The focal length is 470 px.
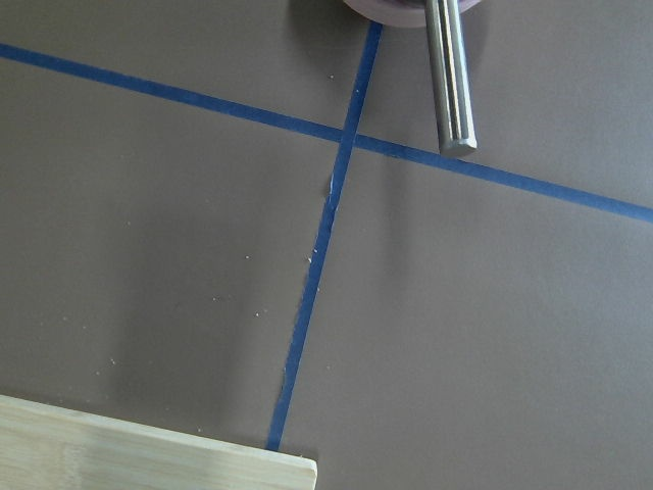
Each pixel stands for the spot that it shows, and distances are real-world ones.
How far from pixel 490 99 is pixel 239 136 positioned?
0.193 m

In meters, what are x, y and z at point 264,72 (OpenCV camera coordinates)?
(-0.047, -0.128, 0.354)

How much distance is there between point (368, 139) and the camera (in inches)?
14.03

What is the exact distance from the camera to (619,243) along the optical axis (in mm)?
364

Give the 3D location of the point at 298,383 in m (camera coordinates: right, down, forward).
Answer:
(-0.022, 0.105, 0.354)

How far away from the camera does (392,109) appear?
357 millimetres

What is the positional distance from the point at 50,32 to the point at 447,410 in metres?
0.410

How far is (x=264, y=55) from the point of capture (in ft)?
1.161

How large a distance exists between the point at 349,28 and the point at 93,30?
0.625ft

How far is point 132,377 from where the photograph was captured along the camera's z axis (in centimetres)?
34.9

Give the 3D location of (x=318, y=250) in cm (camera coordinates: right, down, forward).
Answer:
(-0.7, 0.5, 35.5)

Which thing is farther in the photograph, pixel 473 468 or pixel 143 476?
pixel 473 468

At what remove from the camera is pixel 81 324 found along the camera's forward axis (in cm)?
34.8

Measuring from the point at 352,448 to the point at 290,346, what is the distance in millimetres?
90

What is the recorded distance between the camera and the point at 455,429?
35.8 cm

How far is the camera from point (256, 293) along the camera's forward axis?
0.353 metres

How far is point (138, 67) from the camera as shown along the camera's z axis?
1.149 feet

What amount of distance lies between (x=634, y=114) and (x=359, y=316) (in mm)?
264

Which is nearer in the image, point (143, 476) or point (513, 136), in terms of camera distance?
point (143, 476)

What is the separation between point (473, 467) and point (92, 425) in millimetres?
283
